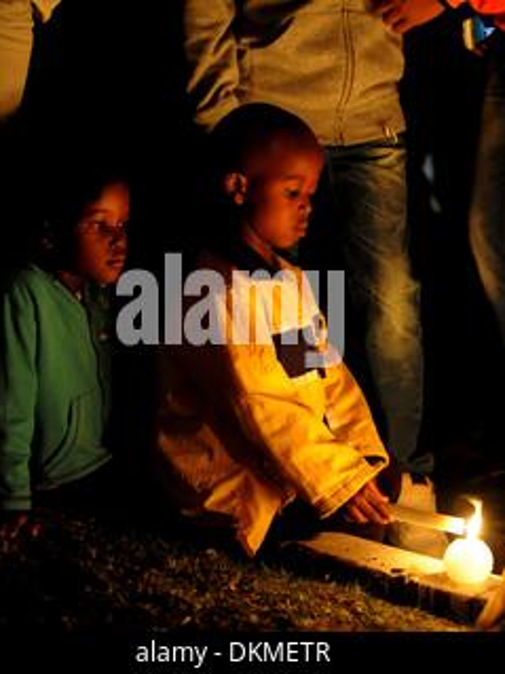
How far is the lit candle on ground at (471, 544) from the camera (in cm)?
341.4
